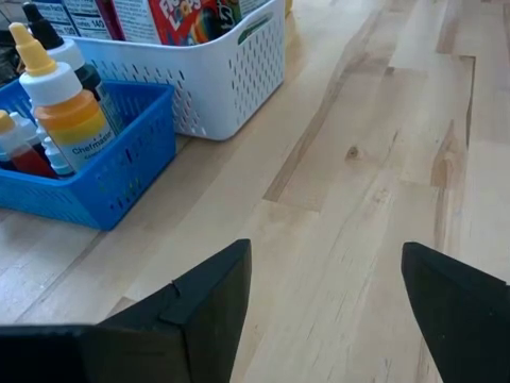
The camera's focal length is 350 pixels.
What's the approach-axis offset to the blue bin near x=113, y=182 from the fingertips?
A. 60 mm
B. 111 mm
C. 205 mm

B

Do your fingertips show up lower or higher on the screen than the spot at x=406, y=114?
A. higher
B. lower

B

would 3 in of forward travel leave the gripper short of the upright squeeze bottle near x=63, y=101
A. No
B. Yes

B

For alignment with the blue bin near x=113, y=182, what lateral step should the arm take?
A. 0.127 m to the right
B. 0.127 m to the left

B

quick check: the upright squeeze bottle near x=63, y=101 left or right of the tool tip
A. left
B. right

A

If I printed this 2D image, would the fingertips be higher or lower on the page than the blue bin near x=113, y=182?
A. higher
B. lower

B

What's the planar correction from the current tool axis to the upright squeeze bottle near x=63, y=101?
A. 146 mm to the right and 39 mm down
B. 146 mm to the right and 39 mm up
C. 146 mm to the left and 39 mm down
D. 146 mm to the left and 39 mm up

D

